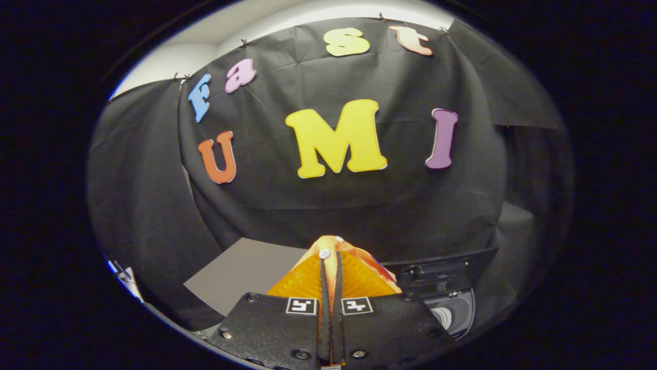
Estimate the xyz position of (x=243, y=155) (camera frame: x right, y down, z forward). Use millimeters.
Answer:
(-437, -173, 705)

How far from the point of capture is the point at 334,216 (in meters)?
0.740

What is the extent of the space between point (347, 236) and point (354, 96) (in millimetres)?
714

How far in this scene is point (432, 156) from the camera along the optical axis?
0.562 meters

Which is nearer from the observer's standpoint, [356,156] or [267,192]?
[356,156]

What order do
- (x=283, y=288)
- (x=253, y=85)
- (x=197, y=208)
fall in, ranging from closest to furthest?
1. (x=283, y=288)
2. (x=253, y=85)
3. (x=197, y=208)

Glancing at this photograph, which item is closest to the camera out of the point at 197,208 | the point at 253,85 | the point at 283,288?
the point at 283,288

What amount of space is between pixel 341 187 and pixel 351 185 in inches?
1.83

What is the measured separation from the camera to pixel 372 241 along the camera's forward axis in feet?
2.530

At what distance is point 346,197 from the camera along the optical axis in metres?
0.694

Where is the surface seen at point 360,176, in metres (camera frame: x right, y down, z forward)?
(0.109, -0.050, 0.649)

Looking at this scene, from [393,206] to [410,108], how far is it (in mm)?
472

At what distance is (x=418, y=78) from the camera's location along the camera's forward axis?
448 mm

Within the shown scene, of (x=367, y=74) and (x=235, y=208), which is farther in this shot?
(x=235, y=208)

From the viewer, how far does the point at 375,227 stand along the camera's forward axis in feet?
2.407

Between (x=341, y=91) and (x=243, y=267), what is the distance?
0.740m

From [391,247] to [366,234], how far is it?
180mm

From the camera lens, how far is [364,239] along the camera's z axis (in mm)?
772

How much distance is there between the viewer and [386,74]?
0.469 metres

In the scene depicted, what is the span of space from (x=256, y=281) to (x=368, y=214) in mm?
548

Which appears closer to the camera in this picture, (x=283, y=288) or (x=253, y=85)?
(x=283, y=288)

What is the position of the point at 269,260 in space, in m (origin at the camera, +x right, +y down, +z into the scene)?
(-0.166, 0.222, 0.370)

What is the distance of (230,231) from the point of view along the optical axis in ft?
2.967
